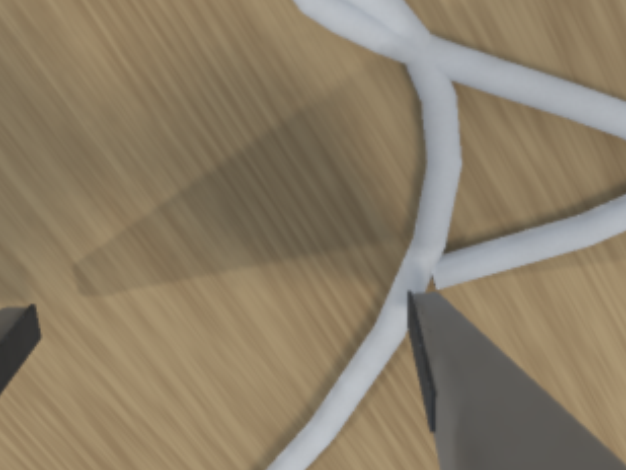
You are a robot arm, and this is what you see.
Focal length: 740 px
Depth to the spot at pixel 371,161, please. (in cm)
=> 15.1 centimeters
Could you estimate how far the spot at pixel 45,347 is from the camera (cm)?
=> 16.8 centimeters
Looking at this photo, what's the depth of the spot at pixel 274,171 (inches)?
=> 6.0 inches
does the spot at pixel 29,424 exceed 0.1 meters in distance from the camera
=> Yes
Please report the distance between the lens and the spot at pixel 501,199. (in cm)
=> 15.4 centimeters
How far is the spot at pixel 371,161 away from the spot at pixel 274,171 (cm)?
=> 2.0 centimeters
